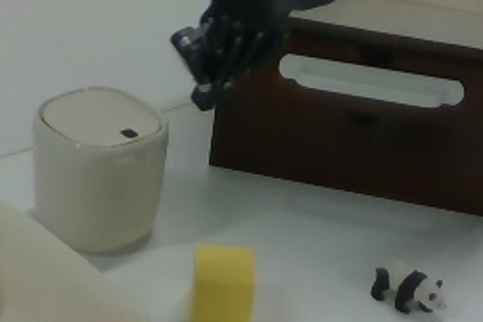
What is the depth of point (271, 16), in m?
0.987
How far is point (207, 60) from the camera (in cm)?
106.9
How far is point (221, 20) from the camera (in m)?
1.000
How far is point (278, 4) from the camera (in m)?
0.980
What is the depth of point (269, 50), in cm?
107.8
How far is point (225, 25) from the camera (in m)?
1.007
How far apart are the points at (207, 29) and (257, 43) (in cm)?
5.9
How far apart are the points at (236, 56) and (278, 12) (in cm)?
8.4
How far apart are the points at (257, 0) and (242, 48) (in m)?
0.083
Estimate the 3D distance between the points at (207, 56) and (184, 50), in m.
0.060
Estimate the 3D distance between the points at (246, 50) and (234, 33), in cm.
3.4
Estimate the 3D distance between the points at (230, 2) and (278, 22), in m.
0.046
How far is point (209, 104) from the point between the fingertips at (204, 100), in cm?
1.3
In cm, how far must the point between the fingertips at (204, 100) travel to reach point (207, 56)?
5.5
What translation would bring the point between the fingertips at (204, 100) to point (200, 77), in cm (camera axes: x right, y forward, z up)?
-0.5, -6.0, 1.5
